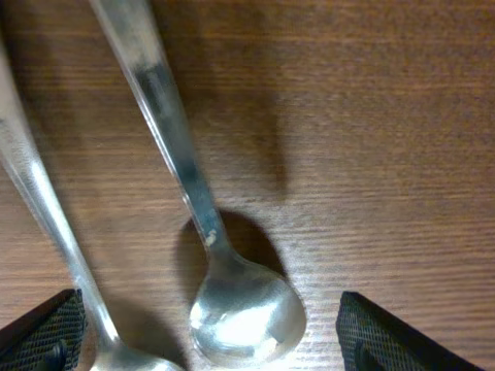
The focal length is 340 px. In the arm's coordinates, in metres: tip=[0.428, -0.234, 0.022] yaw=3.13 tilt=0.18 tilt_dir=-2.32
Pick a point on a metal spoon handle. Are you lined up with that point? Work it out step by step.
Metal spoon handle: at (124, 15)
Where the gripper would land: (197, 255)
Gap right in the picture ~ -0.021 m
Gap up in the picture ~ 0.080 m
Picture right, in the arm's axes = (cos(yaw), sin(yaw)) = (cos(3.13), sin(3.13)) = (-1.000, 0.012)
Picture up, in the arm's axes = (-sin(yaw), cos(yaw)) = (-0.012, -1.000)
Move = gap right * picture right + gap up * picture up = -0.021 * (-1.000, 0.012) + 0.080 * (-0.012, -1.000) = (0.020, -0.080) m
Target = tip + move = (0.428, -0.234) + (0.020, -0.080) = (0.448, -0.314) m
Length of the move = sqrt(0.020**2 + (-0.080)**2) = 0.082 m
Lined up (within 0.02 m)? 0.082 >= 0.02, so no
